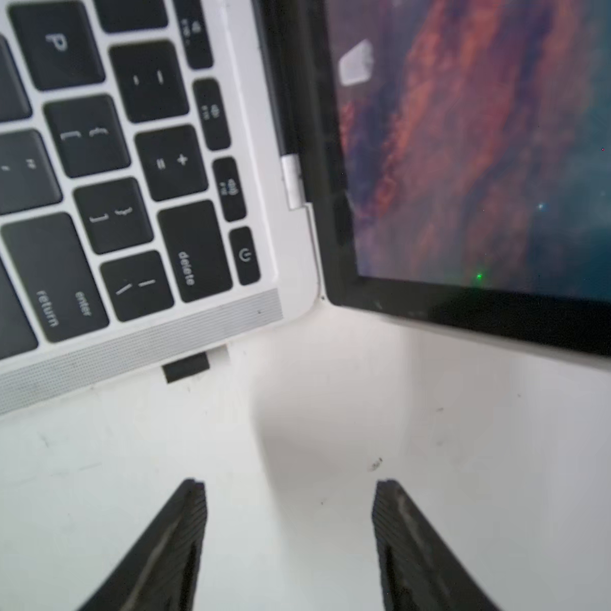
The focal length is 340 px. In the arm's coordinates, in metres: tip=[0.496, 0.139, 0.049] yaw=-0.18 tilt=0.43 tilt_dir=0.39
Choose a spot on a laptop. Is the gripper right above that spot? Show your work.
Laptop: pixel (92, 185)
Spot straight below the gripper: (248, 419)
Error right in the image ≈ -0.044 m
Error up in the image ≈ 0.078 m
Image right, in the arm's axes = (cos(yaw), sin(yaw)) = (cos(-0.18), sin(-0.18)) = (0.984, -0.179)
Image up, in the arm's axes = (-sin(yaw), cos(yaw)) = (0.179, 0.984)
Move = error right × image right + error up × image up = -0.044 × (0.984, -0.179) + 0.078 × (0.179, 0.984) = (-0.029, 0.085) m
Target = tip + move = (0.496, 0.139) + (-0.029, 0.085) = (0.467, 0.224) m
Length of the move = √((-0.029)² + 0.085²) = 0.090 m
Lined up (within 0.02 m)? 0.090 ≥ 0.02, so no
